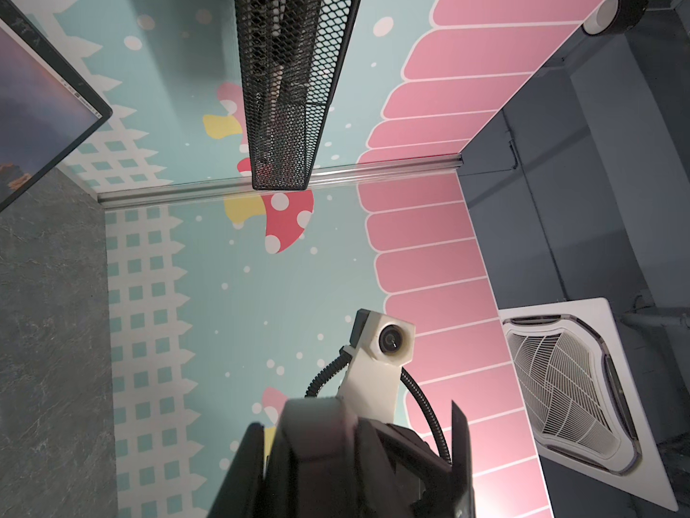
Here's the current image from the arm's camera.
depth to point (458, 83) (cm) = 68
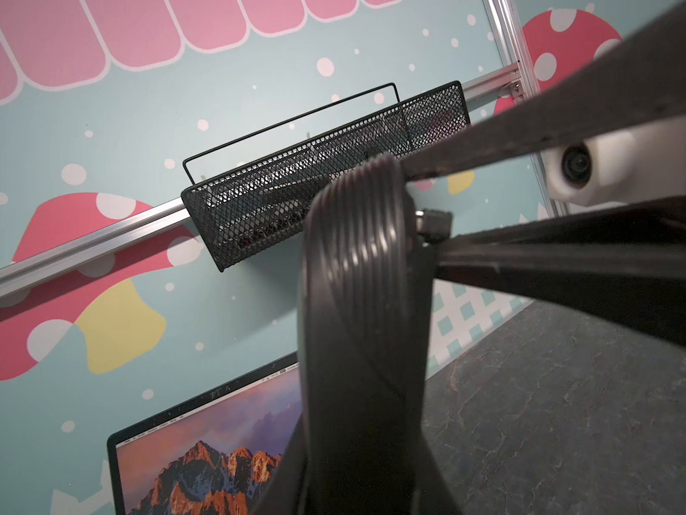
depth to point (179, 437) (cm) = 36
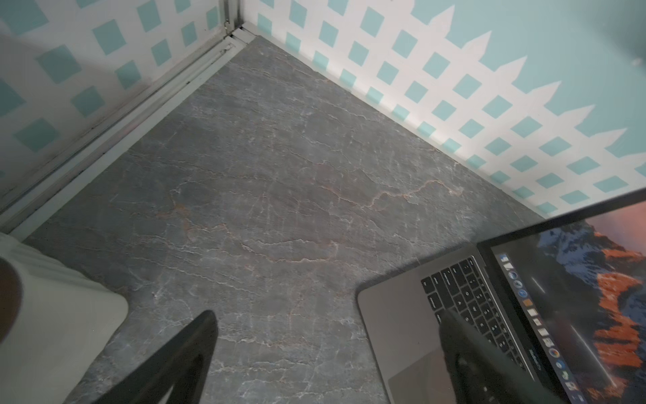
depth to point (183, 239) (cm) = 24
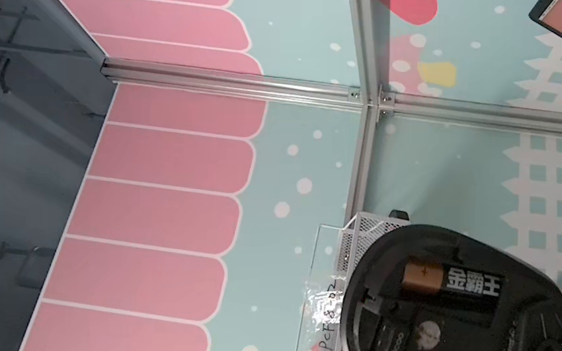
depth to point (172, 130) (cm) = 94
